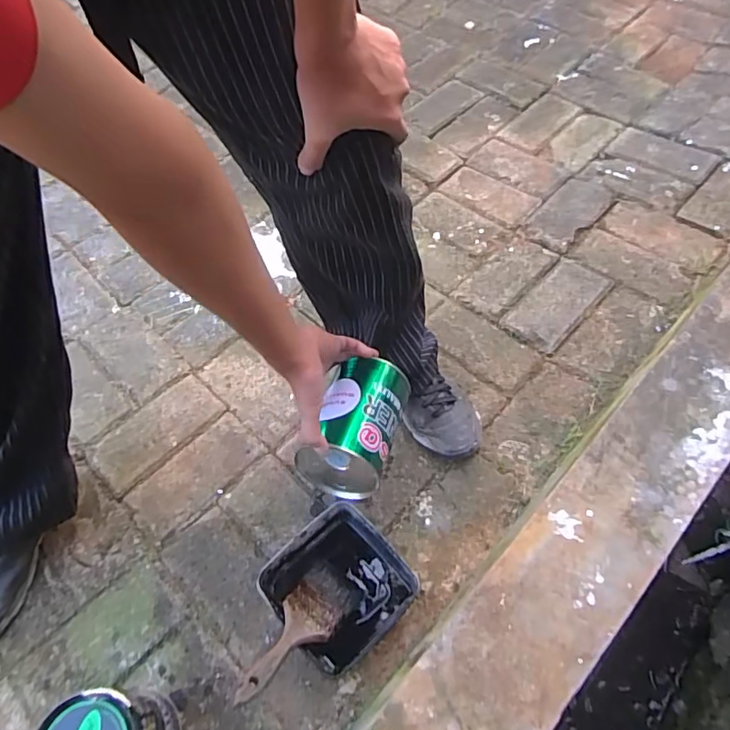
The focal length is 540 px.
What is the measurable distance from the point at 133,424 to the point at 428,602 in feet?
1.755

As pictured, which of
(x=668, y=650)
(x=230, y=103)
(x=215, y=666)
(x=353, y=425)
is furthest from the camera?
(x=668, y=650)

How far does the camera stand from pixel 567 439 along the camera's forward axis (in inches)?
31.95

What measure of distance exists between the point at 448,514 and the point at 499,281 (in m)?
0.454

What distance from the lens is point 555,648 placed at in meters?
0.535

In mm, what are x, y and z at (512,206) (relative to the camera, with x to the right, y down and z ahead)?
(305, -327, 1124)

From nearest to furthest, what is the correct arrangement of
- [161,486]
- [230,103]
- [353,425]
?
1. [230,103]
2. [353,425]
3. [161,486]

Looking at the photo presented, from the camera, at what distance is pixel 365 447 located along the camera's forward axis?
1.927ft

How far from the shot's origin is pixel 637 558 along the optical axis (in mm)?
573

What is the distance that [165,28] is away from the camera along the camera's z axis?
1.375 ft

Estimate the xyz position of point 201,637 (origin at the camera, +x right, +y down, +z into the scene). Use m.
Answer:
(-0.210, 0.351, 0.698)

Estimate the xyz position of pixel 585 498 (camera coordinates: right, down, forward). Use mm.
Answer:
(248, 150, 611)

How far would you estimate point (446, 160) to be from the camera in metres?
1.221

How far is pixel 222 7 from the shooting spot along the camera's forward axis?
1.341 feet

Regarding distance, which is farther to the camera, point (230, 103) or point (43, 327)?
point (43, 327)

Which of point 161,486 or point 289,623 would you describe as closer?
point 289,623

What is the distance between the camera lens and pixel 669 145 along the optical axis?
3.803ft

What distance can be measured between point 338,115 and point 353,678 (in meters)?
0.628

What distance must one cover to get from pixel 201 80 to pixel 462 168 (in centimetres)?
86.0

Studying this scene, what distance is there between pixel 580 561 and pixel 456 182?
0.862 meters

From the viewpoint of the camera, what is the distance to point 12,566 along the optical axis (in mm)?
716

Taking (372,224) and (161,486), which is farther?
(161,486)

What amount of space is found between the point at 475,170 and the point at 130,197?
3.388 ft
